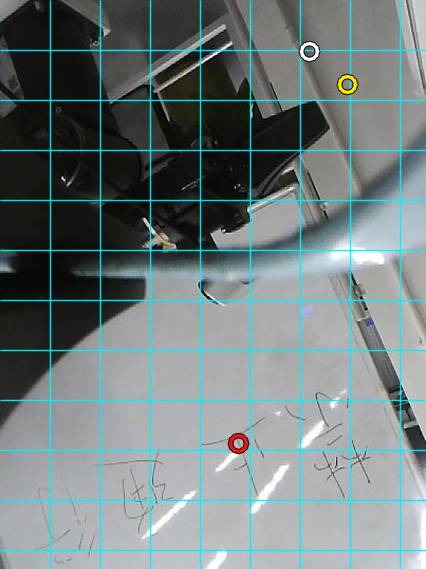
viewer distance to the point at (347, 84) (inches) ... 53.1
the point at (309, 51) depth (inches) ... 54.7
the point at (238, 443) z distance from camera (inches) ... 46.0
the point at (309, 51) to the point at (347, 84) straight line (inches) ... 5.7
